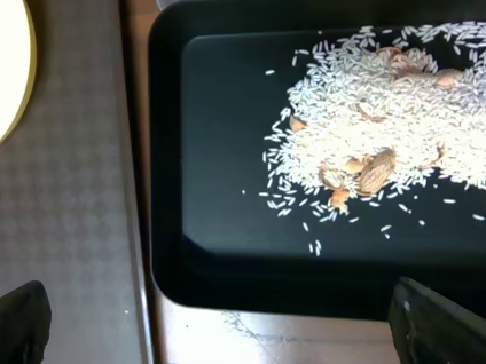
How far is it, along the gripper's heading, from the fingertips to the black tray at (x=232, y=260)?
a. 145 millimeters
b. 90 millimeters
a. 145 millimeters
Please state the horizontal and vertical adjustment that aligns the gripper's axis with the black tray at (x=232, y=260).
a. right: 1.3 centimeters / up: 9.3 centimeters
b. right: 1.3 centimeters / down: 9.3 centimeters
b. right: 1.3 centimeters / down: 9.3 centimeters
